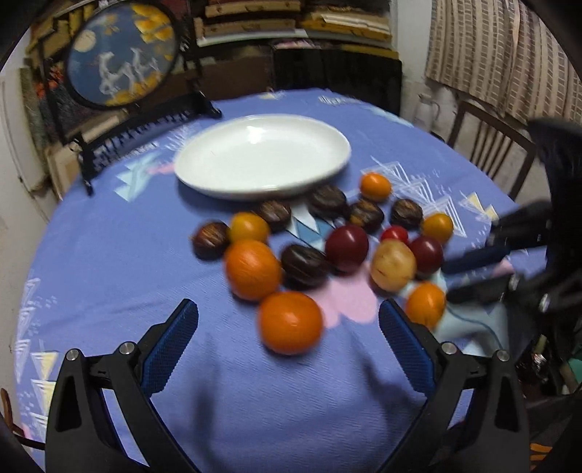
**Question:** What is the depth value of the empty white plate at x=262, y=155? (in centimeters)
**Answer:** Roughly 33.1cm

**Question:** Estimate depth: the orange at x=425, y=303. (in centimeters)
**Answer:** Roughly 13.3cm

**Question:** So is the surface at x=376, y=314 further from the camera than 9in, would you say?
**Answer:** No

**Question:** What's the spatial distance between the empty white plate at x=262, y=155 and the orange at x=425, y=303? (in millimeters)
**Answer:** Roughly 299mm

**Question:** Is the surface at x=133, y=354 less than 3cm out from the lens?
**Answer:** No

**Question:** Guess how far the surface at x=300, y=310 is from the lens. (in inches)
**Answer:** Roughly 5.2in

